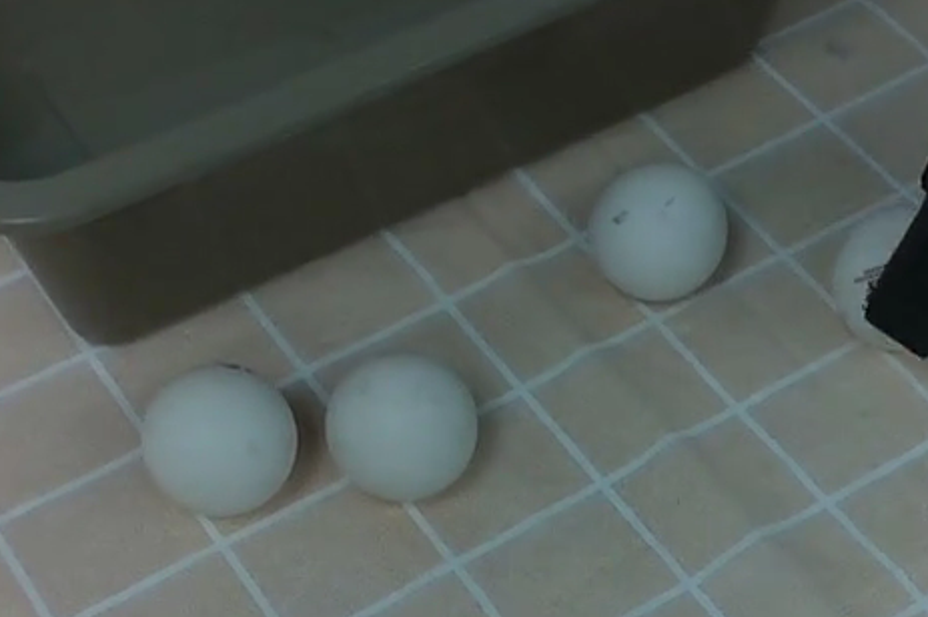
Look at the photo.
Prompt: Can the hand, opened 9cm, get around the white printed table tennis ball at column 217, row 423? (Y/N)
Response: Y

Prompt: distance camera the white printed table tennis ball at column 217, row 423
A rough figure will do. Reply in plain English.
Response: Estimated at 46cm.

